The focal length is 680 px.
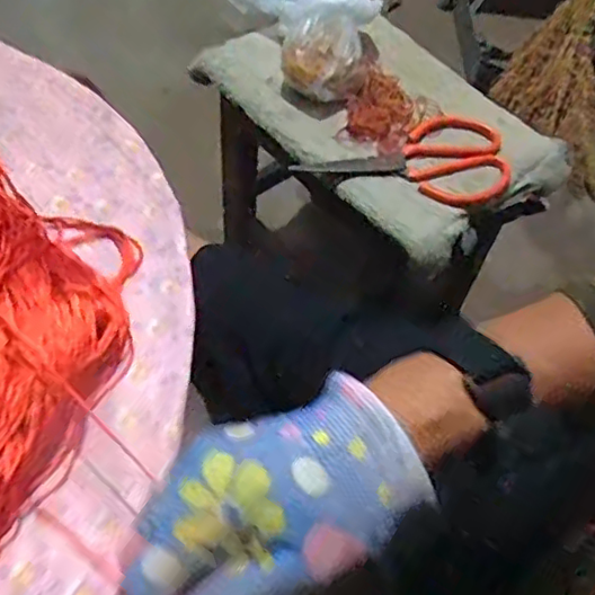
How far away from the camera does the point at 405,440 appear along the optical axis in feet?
0.87

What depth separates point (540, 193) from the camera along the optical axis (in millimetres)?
649

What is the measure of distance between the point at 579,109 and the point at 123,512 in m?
0.97

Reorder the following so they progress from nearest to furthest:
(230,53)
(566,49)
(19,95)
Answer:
(19,95) → (230,53) → (566,49)

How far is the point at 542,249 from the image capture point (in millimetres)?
1035

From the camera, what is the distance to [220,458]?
0.26m

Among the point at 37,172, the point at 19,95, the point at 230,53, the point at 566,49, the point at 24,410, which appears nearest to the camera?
the point at 24,410

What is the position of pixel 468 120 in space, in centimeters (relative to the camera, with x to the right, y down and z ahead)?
(16.6, -17.3, 66.6)

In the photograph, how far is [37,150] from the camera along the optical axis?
560 millimetres

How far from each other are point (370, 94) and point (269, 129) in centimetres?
10.3

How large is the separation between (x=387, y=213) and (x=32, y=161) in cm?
30.2

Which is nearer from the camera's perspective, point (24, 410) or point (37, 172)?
point (24, 410)

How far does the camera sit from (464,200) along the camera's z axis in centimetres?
62.3

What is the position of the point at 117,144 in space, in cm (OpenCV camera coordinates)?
(-14.8, -12.6, 56.1)

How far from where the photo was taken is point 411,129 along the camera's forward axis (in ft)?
2.20

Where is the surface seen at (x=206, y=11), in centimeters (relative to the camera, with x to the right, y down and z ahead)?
(-15.6, -49.0, 117.4)

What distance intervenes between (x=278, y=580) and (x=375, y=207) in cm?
41.3

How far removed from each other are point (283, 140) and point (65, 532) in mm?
423

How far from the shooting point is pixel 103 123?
1.890 feet

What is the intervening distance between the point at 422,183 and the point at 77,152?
30.3 cm

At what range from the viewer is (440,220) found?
609 millimetres

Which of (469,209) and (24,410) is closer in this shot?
(24,410)

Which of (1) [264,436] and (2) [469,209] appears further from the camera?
(2) [469,209]
